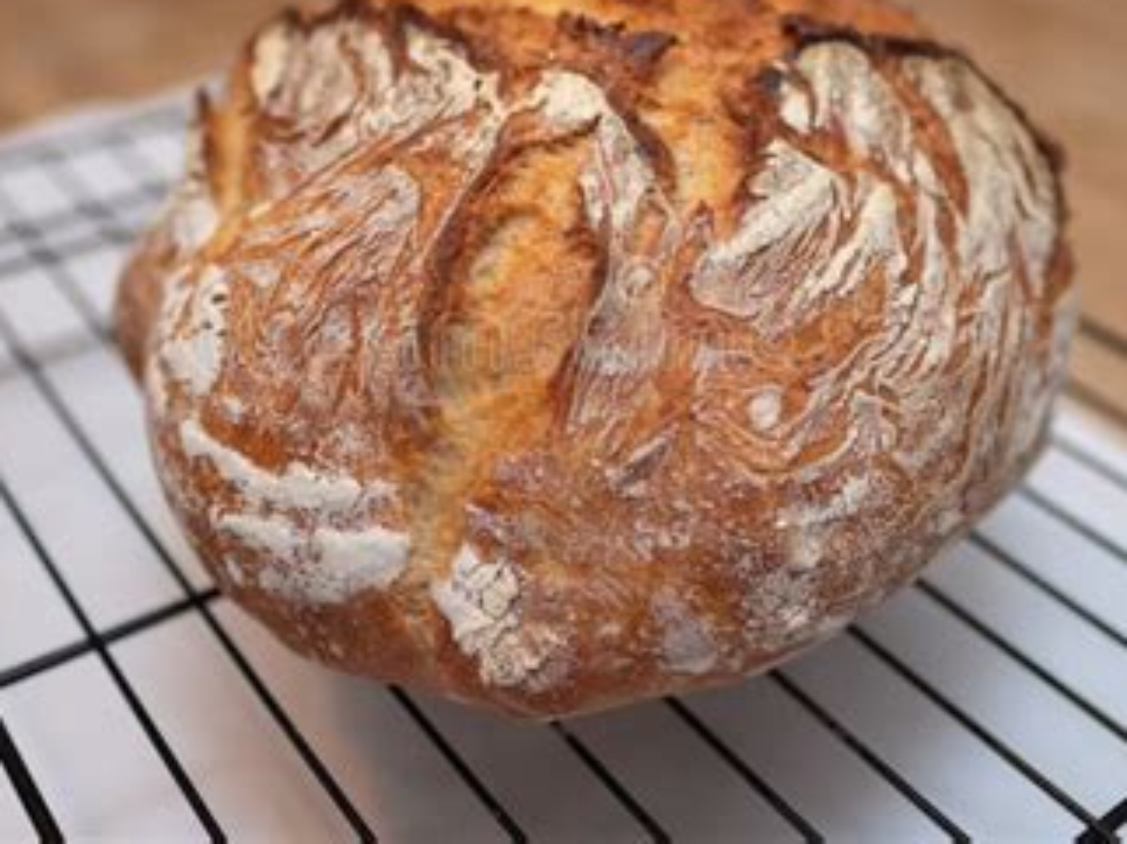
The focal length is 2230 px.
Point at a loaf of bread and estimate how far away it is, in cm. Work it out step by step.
Position in the image: (593, 313)
Opposite edges: (145, 390), (1062, 229)
Apparent size = √((1062 − 145)² + (390 − 229)²) = 931 px
Real size ≈ 20.5 cm
Distance = focal length × real size / apparent size = 2230 × 20.5 / 931 = 49.1 cm
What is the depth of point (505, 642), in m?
0.471
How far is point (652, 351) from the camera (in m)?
0.478
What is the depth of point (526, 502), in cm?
47.1
